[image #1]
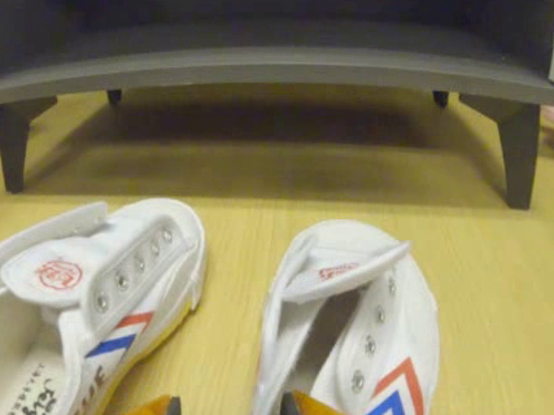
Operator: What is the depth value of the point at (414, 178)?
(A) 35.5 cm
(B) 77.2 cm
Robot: A
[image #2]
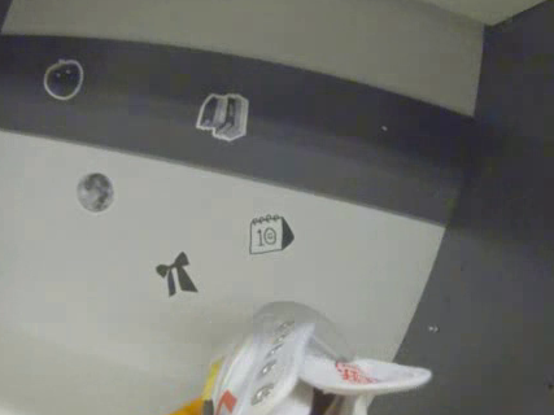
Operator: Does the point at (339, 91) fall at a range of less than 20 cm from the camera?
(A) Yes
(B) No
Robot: B
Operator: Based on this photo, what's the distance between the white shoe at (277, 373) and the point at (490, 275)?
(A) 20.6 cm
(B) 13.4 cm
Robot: A
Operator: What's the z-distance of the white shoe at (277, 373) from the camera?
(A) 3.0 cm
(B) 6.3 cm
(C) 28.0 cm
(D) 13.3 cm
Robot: D
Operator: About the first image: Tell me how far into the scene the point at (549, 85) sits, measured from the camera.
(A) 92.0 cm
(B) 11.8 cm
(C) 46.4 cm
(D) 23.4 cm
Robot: D
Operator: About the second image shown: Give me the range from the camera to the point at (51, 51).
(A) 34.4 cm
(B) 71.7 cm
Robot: A
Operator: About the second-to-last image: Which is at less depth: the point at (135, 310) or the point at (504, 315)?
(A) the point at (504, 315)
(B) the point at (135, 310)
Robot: B
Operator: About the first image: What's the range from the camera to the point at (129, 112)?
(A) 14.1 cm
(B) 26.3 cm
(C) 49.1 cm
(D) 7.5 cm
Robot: C
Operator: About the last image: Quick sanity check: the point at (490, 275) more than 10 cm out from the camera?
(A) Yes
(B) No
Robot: A
